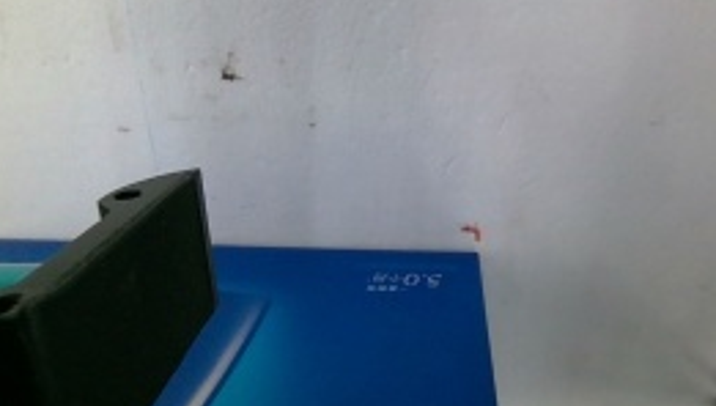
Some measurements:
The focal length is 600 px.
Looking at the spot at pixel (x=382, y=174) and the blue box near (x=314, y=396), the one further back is the spot at pixel (x=382, y=174).
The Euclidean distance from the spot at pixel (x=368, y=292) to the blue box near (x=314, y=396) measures 6.5 cm.
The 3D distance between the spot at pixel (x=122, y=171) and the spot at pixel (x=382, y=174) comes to 12.1 cm.
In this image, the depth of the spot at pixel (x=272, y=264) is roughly 28.5 cm.
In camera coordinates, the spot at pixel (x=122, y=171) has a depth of 29.4 cm.
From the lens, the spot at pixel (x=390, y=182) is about 28.1 cm away.
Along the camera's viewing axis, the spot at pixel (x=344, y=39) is 25.8 cm out.
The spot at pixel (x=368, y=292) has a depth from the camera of 26.0 cm.
